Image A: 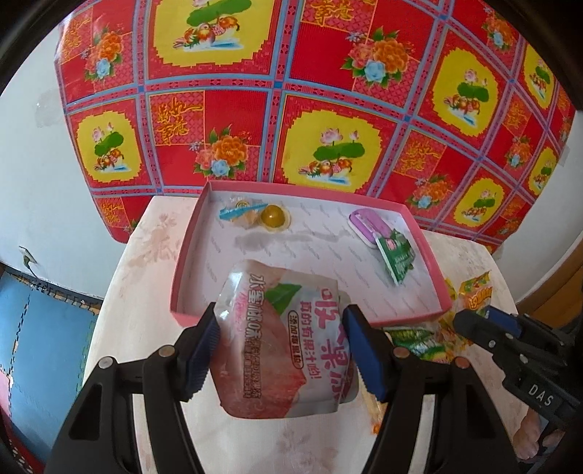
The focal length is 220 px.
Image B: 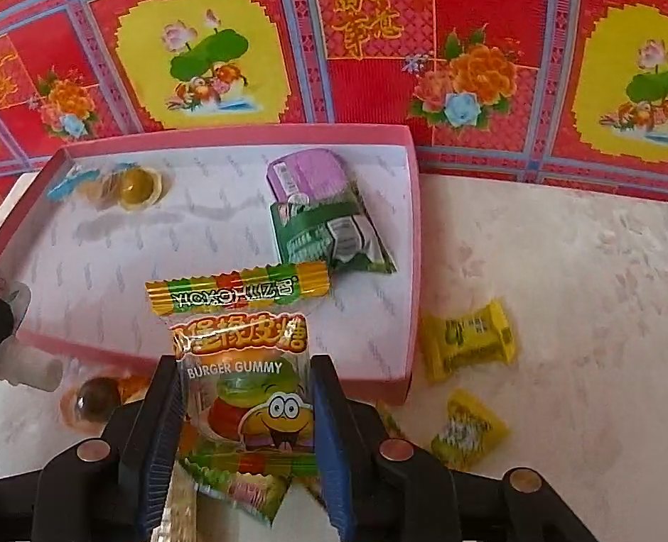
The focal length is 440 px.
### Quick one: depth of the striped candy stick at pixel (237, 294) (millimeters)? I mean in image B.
The striped candy stick at pixel (237, 294) lies at roughly 119 mm from the camera.

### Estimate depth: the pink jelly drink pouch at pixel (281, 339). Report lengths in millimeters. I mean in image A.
Looking through the camera, the pink jelly drink pouch at pixel (281, 339) is about 90 mm away.

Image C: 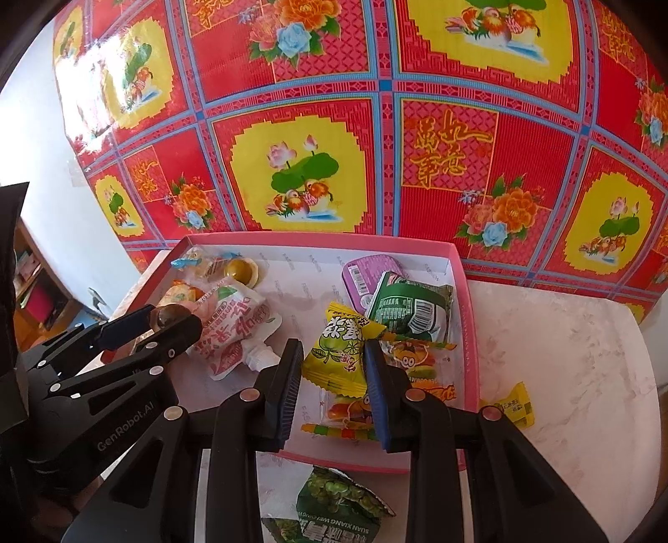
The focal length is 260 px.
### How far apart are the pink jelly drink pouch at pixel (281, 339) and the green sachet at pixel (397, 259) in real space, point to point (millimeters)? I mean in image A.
The estimated distance from the green sachet at pixel (397, 259) to the pink jelly drink pouch at pixel (281, 339) is 183 mm.

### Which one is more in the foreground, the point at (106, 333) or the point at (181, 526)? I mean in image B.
In the comparison between the point at (106, 333) and the point at (181, 526), the closer to the camera is the point at (181, 526).

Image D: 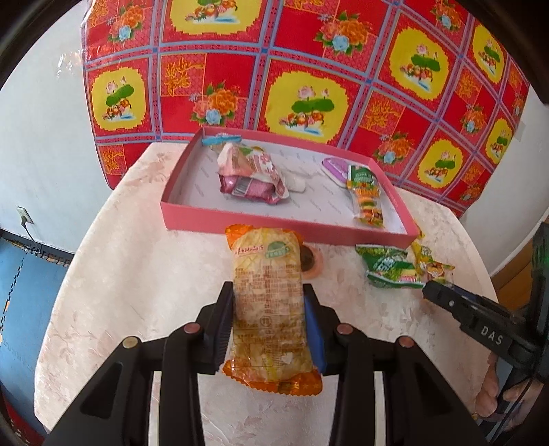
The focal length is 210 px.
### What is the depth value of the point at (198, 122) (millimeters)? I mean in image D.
The depth of the point at (198, 122) is 268 mm.

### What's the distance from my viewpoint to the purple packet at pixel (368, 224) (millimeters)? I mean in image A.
From the lens, the purple packet at pixel (368, 224) is about 266 mm away.

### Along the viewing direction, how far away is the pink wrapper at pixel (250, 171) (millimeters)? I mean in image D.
From where the picture was taken, the pink wrapper at pixel (250, 171) is about 201 mm away.

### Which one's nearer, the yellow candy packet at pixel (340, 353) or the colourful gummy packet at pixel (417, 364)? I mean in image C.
Between the yellow candy packet at pixel (340, 353) and the colourful gummy packet at pixel (417, 364), the one more in the foreground is the yellow candy packet.

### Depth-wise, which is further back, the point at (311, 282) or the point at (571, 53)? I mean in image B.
Between the point at (571, 53) and the point at (311, 282), the one that lies farther from the camera is the point at (571, 53).

